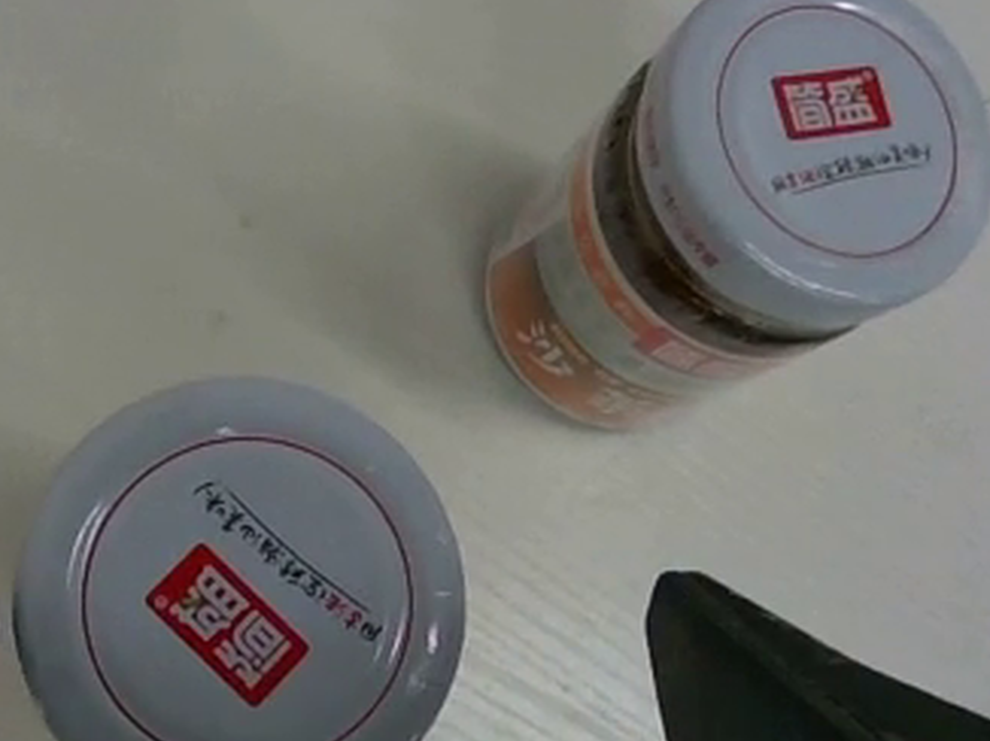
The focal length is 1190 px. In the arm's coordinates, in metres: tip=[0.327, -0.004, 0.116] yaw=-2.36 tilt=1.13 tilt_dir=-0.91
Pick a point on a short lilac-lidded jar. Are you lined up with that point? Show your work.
Short lilac-lidded jar: pixel (241, 599)
Where the gripper would land, going straight down: (297, 609)
Offset right in the image ≈ -0.007 m
Offset up in the image ≈ 0.001 m
Image right, in the arm's axes = (cos(yaw), sin(yaw)) = (cos(-2.36), sin(-2.36)) = (-0.710, -0.704)
Image up, in the arm's axes = (-sin(yaw), cos(yaw)) = (0.704, -0.710)
Move = offset right · image right + offset up · image up = -0.007 · (-0.710, -0.704) + 0.001 · (0.704, -0.710) = (0.006, 0.004) m
Target = tip + move = (0.327, -0.004) + (0.006, 0.004) = (0.333, 0.000) m
Distance to move = √(0.006² + 0.004²) = 0.007 m
Lined up (within 0.02 m)? 0.007 < 0.02, so yes
